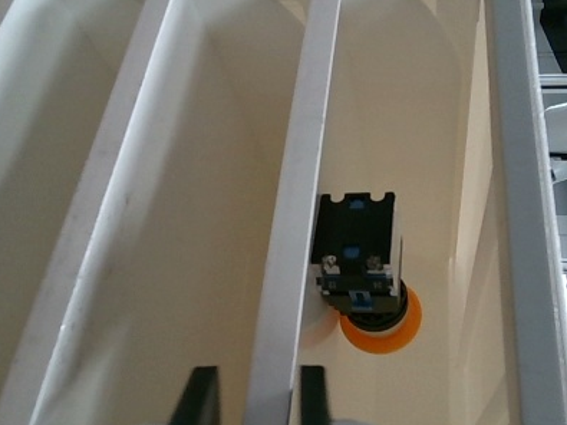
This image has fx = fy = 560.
What's the distance from my viewpoint to the point at x=289, y=270 (cm)?
Approx. 15.8 centimeters.
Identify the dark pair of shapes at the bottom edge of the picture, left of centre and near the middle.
They appear to be the blurry fingertips of the gripper.
Along the viewing direction, how far away is the point at x=181, y=5 (cm)?
Approx. 23.0 centimeters.
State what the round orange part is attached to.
A black switch block
For the log: distance between the point at x=289, y=270 and the button at x=366, y=276 (cm)?
Approx. 5.1 centimeters.
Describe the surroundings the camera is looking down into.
It is looking into long, cream-coloured compartments separated by pale grey-edged dividers.
Pick the nearer of the point at x=487, y=362 and the button at x=366, y=276.
The point at x=487, y=362.
